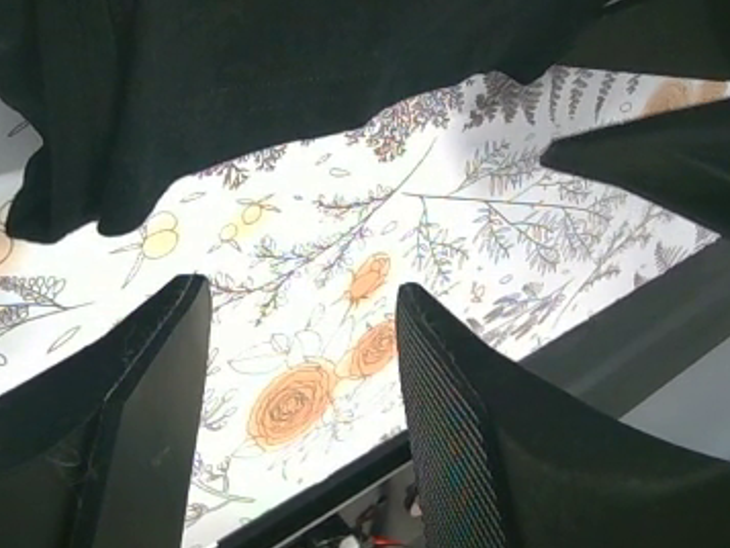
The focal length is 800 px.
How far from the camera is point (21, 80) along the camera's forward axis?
0.146 metres

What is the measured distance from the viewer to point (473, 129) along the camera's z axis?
288mm

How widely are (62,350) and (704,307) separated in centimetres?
45.0

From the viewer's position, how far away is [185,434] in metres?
0.125

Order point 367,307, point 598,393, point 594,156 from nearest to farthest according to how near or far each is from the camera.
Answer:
1. point 594,156
2. point 367,307
3. point 598,393

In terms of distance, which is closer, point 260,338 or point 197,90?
point 197,90

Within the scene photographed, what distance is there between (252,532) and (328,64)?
0.214 m

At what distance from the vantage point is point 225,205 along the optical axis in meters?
0.231

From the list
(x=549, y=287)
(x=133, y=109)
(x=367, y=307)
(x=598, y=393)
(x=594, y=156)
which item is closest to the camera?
(x=133, y=109)

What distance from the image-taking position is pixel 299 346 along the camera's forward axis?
11.36 inches

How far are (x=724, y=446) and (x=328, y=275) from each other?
2.092ft

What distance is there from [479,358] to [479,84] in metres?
0.188

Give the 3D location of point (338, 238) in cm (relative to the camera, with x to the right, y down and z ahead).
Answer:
(-0.9, -1.2, 27.1)

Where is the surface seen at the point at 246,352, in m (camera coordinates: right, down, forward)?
(-0.040, 0.026, 0.271)

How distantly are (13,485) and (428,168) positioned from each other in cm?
23.9

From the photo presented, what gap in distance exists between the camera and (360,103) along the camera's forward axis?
21.3 cm

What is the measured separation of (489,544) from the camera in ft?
0.244

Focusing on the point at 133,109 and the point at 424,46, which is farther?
the point at 424,46

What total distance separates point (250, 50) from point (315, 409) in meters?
0.174

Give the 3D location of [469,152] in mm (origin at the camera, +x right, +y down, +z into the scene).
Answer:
(38, -44, 293)

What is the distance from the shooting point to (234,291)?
25.2 cm

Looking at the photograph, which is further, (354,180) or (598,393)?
(598,393)

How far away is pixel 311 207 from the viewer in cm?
25.5
